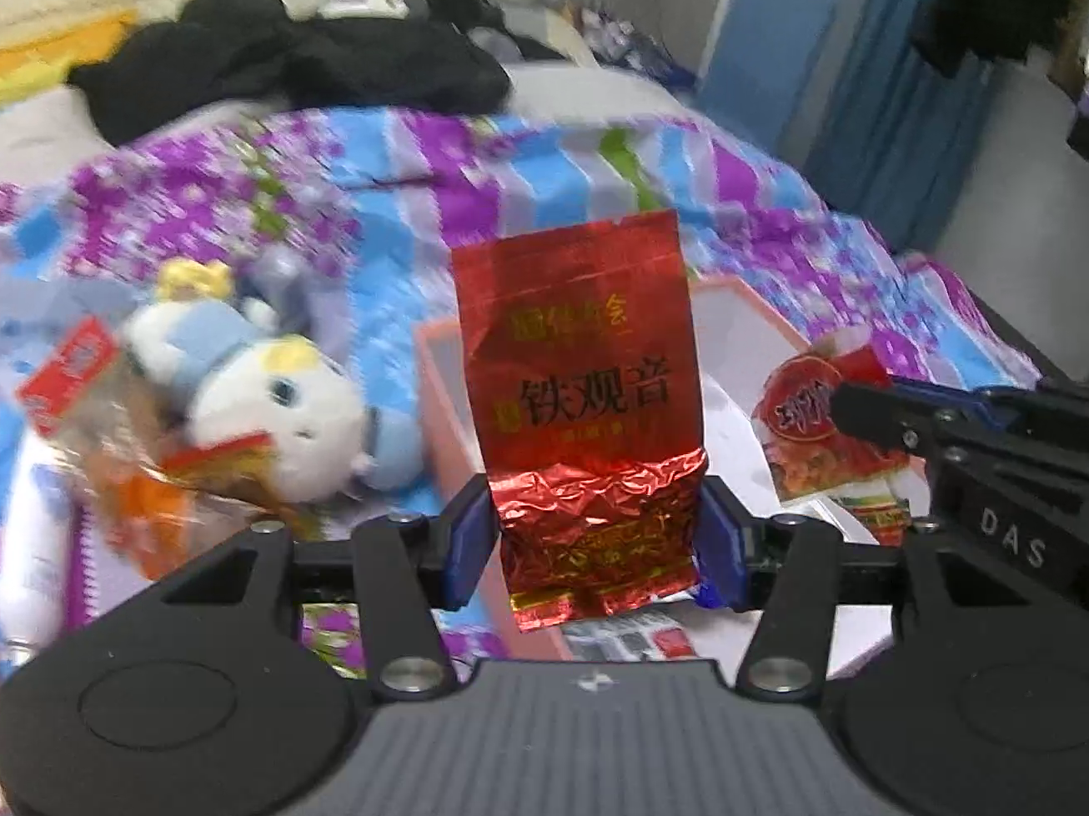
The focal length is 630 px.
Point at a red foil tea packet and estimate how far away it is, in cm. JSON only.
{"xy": [583, 382], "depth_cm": 13.9}
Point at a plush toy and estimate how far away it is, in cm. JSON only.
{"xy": [235, 379], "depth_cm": 37.4}
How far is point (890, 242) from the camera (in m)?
2.23
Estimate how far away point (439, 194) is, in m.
0.68
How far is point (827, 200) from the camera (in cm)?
243.2
